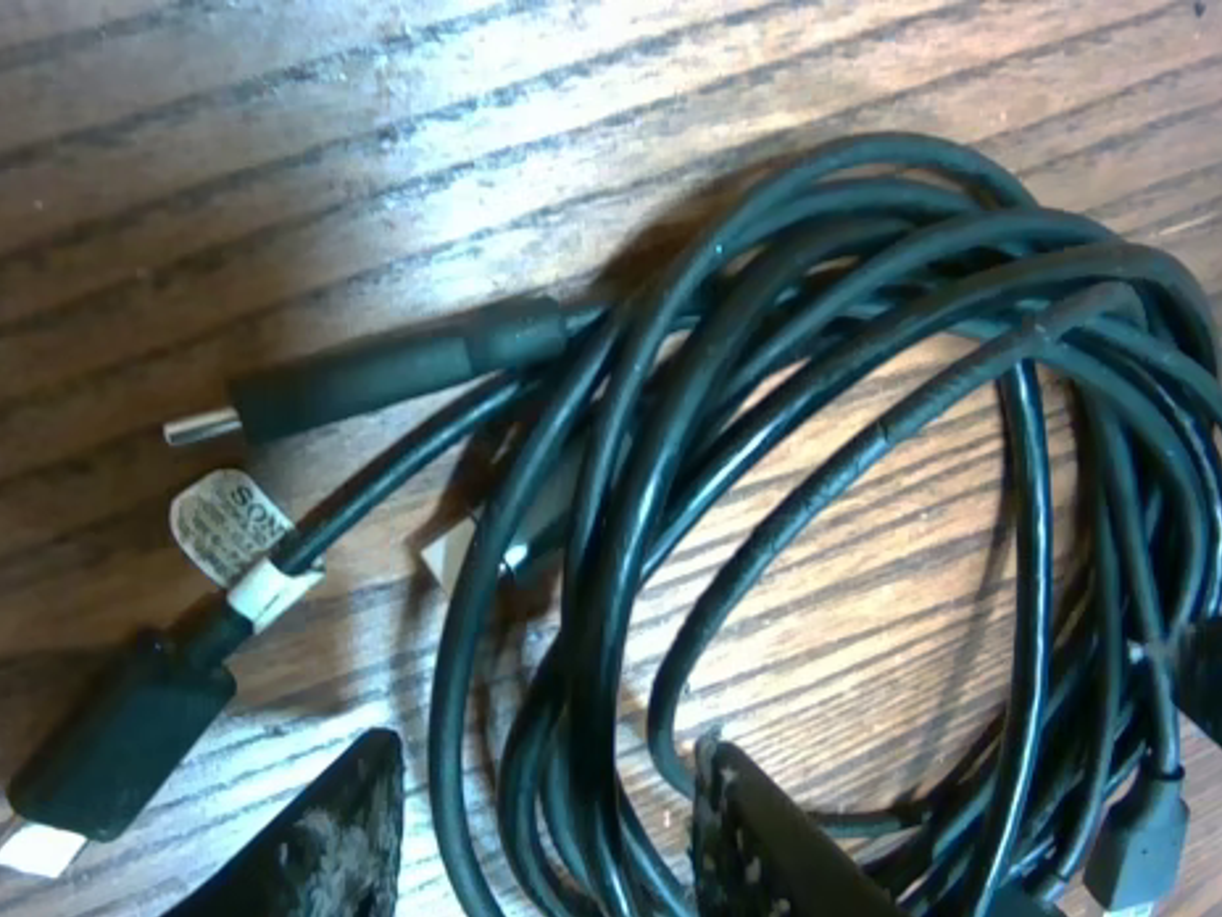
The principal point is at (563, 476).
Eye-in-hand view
Estimate the offset from the camera to the plug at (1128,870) in cm, expressed along x right, y down, z forward.

(10.8, 7.5, 16.2)

xyz of the white label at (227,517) relative to the camera, in cm, axes x right, y down, z forward.

(-3.6, 0.4, 9.1)

